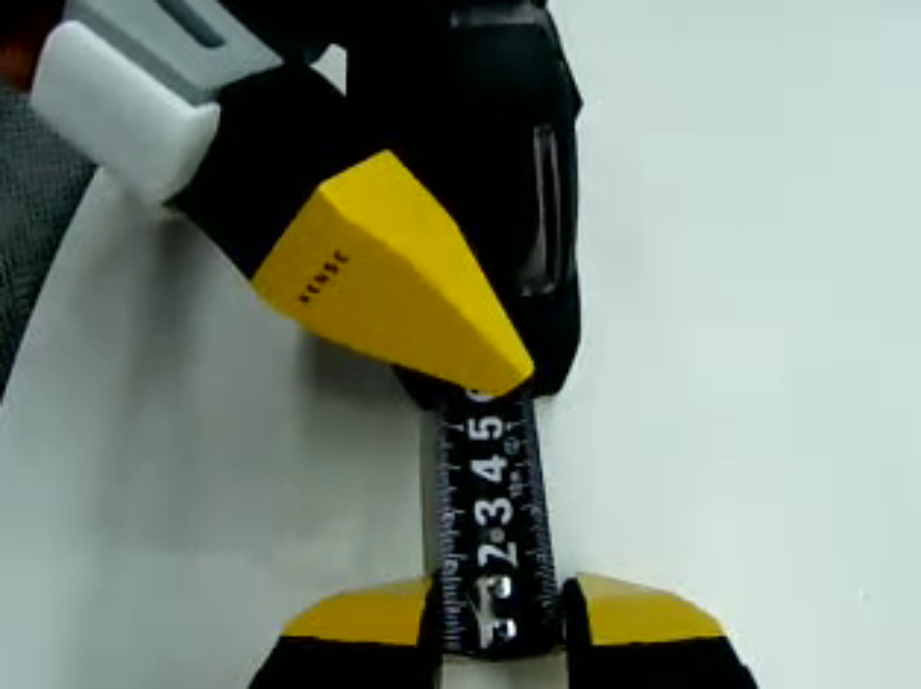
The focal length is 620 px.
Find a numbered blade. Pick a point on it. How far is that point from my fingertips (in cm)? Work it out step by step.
Where the fingertips would meet: pixel (503, 572), depth ≈ 12.5 cm
Numbered blade: pixel (488, 479), depth ≈ 12.5 cm
Ahead = object depth - fingertip depth = 12.5 - 12.5 = 0.0 cm
Right of the fingertips ≈ -0.3 cm
Down from the fingertips ≈ -2.2 cm
Distance = √(ahead² + right² + down²) = √(0.0² + (-0.3)² + (-2.2)²) = 2.2 cm
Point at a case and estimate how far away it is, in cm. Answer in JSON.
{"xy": [505, 112], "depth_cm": 10.6}
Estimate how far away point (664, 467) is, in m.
0.139
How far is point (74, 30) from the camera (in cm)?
8.1
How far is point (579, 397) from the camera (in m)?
0.152
